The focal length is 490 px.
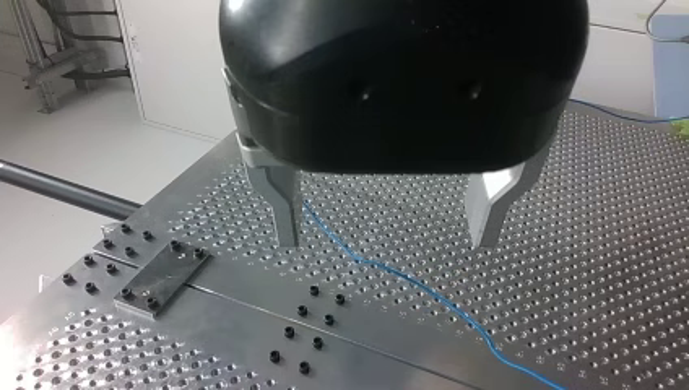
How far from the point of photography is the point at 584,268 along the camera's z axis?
1.950 feet

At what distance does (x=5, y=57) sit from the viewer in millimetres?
2402

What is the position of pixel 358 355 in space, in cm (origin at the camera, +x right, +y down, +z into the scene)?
(0.8, 13.9, 47.4)

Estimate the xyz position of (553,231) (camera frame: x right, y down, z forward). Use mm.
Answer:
(265, 28, 647)

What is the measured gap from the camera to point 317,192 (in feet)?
2.217

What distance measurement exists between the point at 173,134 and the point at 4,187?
0.619m

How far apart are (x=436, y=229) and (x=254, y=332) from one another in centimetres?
26.8

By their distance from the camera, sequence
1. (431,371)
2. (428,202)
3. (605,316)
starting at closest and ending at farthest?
(431,371) < (605,316) < (428,202)

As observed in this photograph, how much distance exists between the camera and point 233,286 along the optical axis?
20.85 inches

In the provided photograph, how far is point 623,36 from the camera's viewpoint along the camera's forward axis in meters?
1.268

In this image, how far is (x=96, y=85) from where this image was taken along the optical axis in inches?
90.26

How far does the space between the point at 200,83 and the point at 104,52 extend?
0.661 m

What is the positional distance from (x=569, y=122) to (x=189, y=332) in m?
0.748

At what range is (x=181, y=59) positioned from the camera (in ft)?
5.984

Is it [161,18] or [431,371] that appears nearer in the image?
[431,371]

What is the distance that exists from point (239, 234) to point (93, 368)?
213 millimetres

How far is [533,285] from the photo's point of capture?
0.567 metres

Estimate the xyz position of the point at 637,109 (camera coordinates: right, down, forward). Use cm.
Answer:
(78.5, -27.5, 135.3)

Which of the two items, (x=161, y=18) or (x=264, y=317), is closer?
(x=264, y=317)

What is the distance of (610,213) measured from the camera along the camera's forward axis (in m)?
0.687

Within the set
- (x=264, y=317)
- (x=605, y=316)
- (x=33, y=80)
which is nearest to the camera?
(x=264, y=317)

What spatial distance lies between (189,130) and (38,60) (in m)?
0.679

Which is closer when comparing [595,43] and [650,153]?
[650,153]
